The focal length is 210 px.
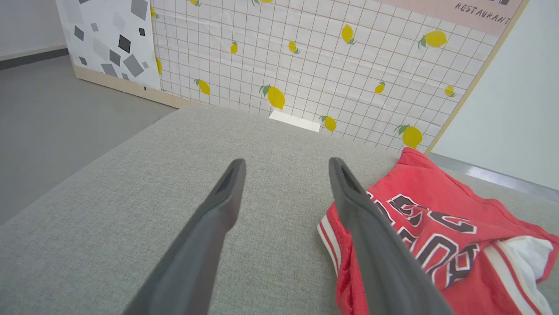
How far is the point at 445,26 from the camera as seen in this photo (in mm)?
650

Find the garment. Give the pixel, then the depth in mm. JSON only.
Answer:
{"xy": [437, 227], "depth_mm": 181}

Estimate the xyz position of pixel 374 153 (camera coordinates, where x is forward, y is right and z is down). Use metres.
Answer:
(0.395, 0.178, 0.008)

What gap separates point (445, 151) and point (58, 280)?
1361 millimetres

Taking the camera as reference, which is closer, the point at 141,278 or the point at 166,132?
the point at 141,278

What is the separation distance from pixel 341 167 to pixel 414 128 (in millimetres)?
912

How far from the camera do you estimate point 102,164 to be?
0.909 feet

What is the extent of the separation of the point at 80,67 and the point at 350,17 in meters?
1.32

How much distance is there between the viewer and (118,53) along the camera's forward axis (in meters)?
0.96

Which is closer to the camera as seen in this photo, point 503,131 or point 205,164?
point 205,164

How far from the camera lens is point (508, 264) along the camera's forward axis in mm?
158

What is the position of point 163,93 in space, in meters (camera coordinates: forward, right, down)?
(1.032, -0.564, -0.273)

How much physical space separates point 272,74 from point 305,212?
28.47 inches

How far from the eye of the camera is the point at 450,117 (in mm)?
788

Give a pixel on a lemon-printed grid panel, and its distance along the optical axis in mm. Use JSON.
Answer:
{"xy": [328, 56], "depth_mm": 779}

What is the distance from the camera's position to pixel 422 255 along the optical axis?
167 millimetres

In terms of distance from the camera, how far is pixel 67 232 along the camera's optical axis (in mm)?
193

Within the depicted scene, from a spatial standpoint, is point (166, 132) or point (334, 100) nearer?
point (166, 132)

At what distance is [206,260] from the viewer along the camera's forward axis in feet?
0.21
